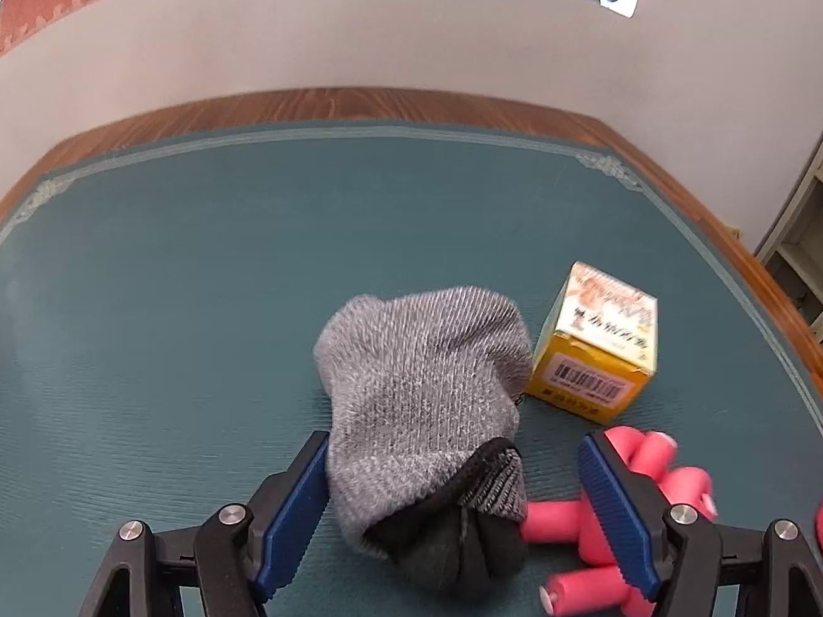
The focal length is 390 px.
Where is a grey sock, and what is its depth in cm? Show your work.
Pixel: (422, 377)
Endpoints: (332, 430), (516, 409)
Apparent size = sqrt((516 - 332)^2 + (430 - 409)^2) = 185 px
Physical size: about 5.7 cm
Distance from the camera = focal length * physical size / apparent size = 390 * 5.7 / 185 = 12.0 cm
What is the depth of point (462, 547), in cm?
9.5
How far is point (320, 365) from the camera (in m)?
0.132
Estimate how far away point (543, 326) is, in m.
0.194
